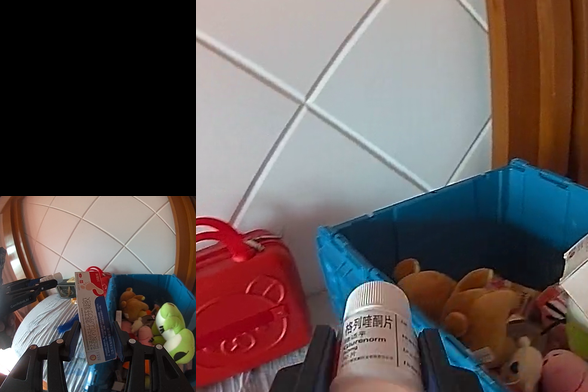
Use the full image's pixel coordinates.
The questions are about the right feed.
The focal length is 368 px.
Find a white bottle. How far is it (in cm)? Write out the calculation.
Location: (376, 358)
Opposite edges: (338, 356), (419, 356)
Size in pixels = 419 - 338 = 81 px
Physical size ≈ 2.4 cm
Depth = focal length · physical size / size in pixels = 368 · 2.4 / 81 = 10.9 cm
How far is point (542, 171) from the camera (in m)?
0.59
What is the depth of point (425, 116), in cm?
80.6
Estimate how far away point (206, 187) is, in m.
0.66
